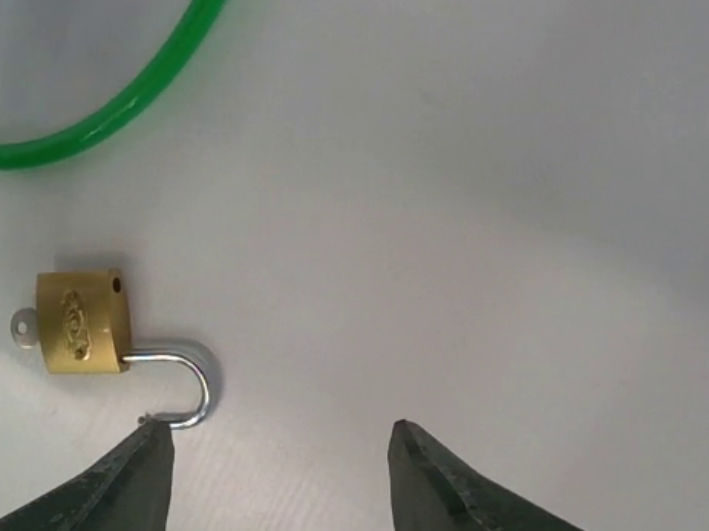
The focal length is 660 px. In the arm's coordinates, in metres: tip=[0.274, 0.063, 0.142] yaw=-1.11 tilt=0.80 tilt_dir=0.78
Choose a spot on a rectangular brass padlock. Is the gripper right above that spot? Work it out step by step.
Rectangular brass padlock: at (81, 305)
Spot straight below the gripper: (383, 355)
Gap right in the image ≈ -0.132 m
Gap up in the image ≈ 0.020 m
Image right, in the arm's axes = (cos(yaw), sin(yaw)) = (cos(-1.11), sin(-1.11)) = (0.445, -0.896)
Image up, in the arm's axes = (-sin(yaw), cos(yaw)) = (0.896, 0.445)
Move = gap right × image right + gap up × image up = -0.132 × (0.445, -0.896) + 0.020 × (0.896, 0.445) = (-0.041, 0.127) m
Goal = tip + move = (0.274, 0.063) + (-0.041, 0.127) = (0.233, 0.190) m
Length of the move = √((-0.041)² + 0.127²) = 0.133 m
Lined up (within 0.02 m)? 0.133 ≥ 0.02, so no
